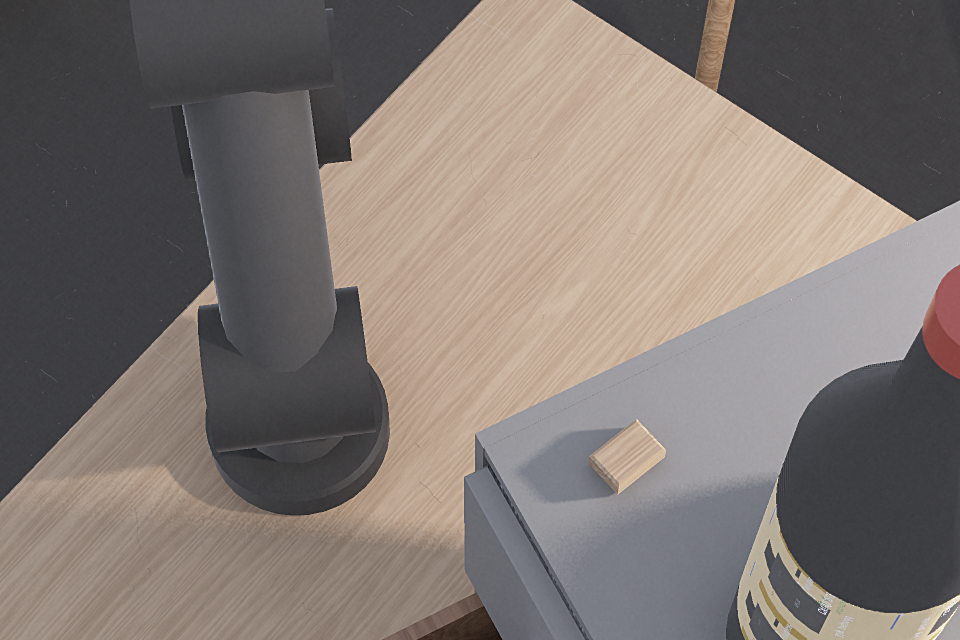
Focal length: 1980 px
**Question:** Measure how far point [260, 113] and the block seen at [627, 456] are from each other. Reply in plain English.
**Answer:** The straight-line distance between point [260, 113] and the block seen at [627, 456] is 42 cm.

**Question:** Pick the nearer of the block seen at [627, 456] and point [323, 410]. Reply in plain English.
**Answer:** Out of the block seen at [627, 456] and point [323, 410], closest to the camera is the block seen at [627, 456].

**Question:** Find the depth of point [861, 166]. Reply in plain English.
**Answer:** The depth of point [861, 166] is 241 cm.

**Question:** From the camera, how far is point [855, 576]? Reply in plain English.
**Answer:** By my estimate, point [855, 576] is 64 cm from the camera.

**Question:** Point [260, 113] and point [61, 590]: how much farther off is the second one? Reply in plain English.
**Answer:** Along the optical axis, point [61, 590] is offset behind point [260, 113] by 22 cm.

